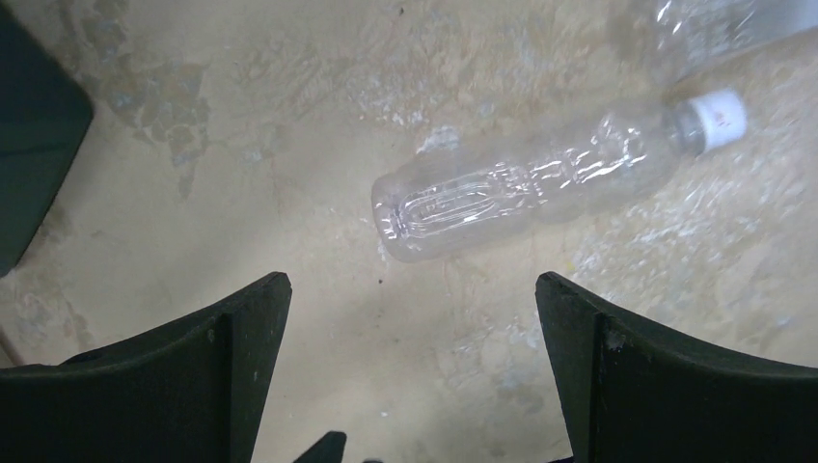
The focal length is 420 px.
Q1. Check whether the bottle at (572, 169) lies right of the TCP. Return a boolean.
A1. True

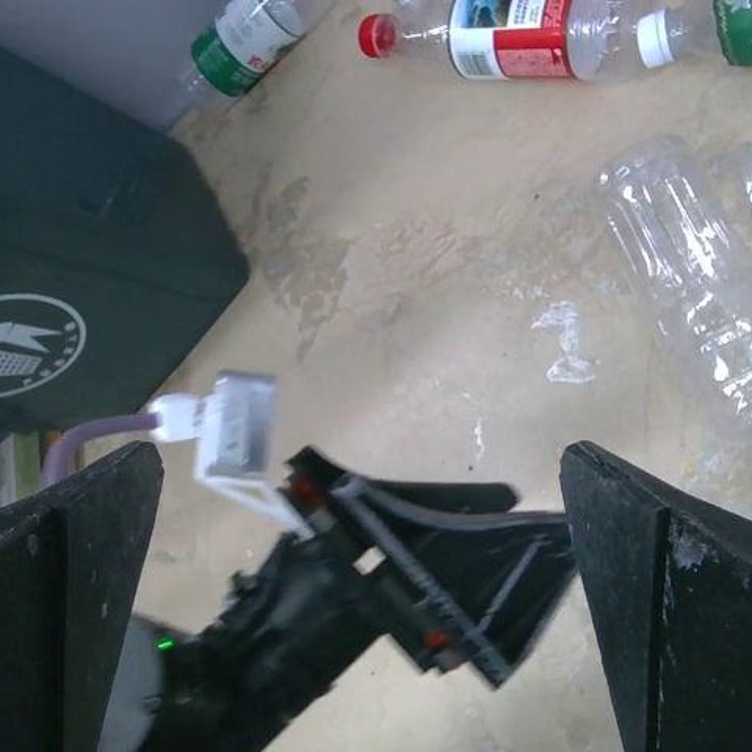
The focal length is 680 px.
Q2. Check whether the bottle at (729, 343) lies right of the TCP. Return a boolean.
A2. True

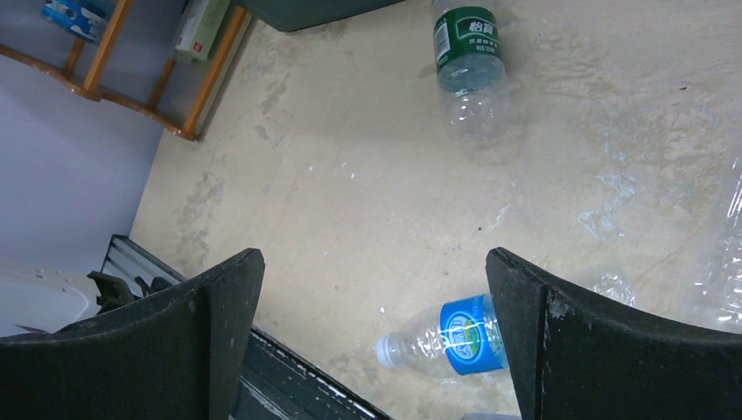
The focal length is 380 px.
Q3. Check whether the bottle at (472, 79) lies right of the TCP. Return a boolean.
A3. True

